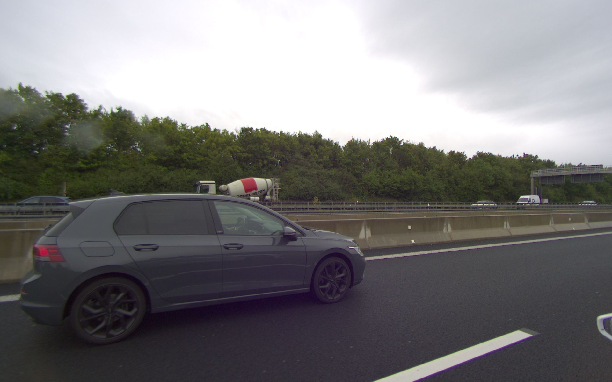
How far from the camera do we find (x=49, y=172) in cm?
3500

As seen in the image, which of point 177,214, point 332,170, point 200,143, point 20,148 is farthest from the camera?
point 332,170

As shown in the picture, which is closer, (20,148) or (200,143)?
(20,148)

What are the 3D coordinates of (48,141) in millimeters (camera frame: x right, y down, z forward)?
(-32321, -6237, 38997)

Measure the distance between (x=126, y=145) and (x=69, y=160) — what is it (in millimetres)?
6414

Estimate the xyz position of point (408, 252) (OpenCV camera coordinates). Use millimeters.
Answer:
(2507, 1429, 7852)

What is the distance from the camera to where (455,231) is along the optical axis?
10651mm

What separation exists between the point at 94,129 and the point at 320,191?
104ft

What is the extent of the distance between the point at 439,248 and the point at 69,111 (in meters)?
48.7

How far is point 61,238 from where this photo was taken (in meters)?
2.92

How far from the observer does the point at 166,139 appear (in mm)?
44134

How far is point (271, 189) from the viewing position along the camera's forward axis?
33.5 m

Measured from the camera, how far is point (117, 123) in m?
41.2

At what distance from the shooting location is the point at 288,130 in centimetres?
5661

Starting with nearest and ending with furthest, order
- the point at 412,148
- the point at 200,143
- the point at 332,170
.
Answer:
1. the point at 200,143
2. the point at 332,170
3. the point at 412,148

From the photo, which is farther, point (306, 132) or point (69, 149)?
point (306, 132)

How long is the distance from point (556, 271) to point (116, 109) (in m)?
47.9

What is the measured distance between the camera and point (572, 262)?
718 centimetres

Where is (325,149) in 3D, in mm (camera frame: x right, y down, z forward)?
(3137, -7787, 58225)

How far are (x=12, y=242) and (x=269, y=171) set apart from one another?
46756 mm

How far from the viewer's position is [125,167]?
3890 centimetres

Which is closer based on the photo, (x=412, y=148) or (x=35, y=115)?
(x=35, y=115)

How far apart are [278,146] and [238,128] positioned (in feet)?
24.1
